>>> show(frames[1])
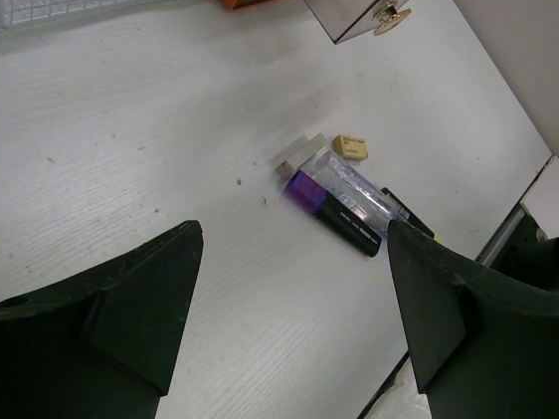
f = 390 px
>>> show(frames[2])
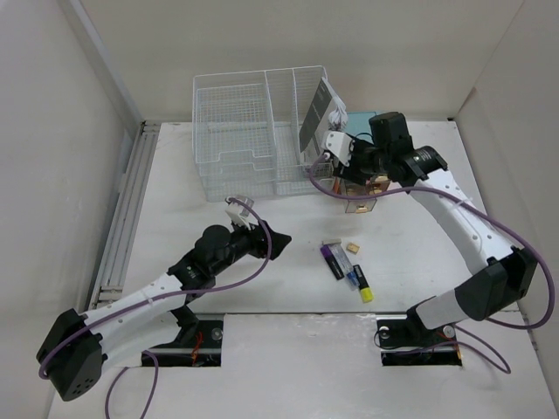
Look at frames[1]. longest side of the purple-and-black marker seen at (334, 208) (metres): 0.106
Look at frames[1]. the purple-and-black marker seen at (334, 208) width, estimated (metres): 0.023
